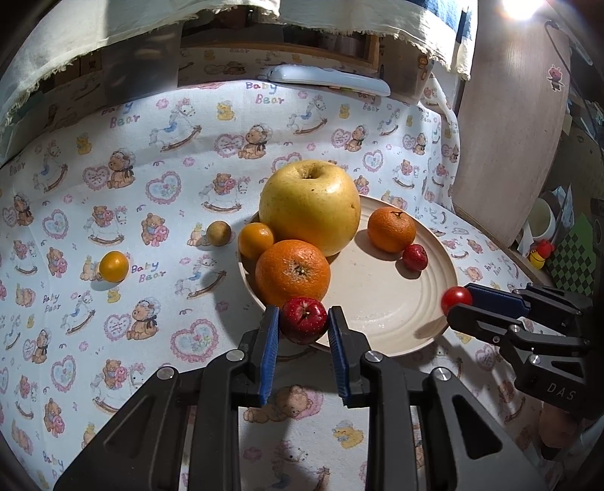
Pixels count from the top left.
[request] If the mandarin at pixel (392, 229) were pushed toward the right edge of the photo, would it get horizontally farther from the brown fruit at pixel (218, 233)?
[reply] yes
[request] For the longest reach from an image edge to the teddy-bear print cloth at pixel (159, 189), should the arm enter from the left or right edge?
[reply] right
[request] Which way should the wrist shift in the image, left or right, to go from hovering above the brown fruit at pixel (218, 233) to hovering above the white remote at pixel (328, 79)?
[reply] right
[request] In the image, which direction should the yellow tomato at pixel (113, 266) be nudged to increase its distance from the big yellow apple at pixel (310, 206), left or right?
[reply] left
